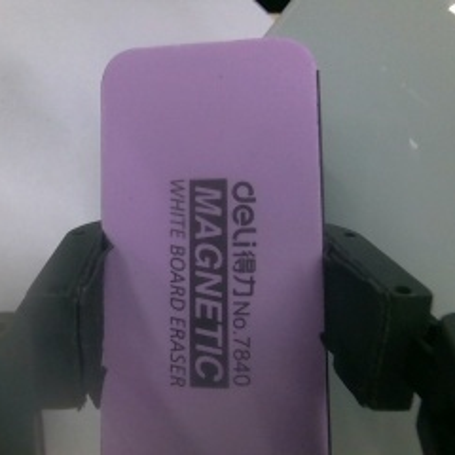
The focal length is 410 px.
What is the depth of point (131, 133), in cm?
8.6
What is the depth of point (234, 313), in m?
0.080
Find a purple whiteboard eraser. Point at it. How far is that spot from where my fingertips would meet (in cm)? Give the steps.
Where the fingertips would meet: pixel (204, 258), depth ≈ 11.2 cm
Purple whiteboard eraser: pixel (215, 355), depth ≈ 8.0 cm
Forward = object depth - fingertip depth = 8.0 - 11.2 = -3.2 cm
Right of the fingertips ≈ 0.0 cm
Down from the fingertips ≈ 1.6 cm
Distance = √(forward² + right² + down²) = √((-3.2)² + 0.0² + 1.6²) = 3.6 cm
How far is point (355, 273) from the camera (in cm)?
7.2
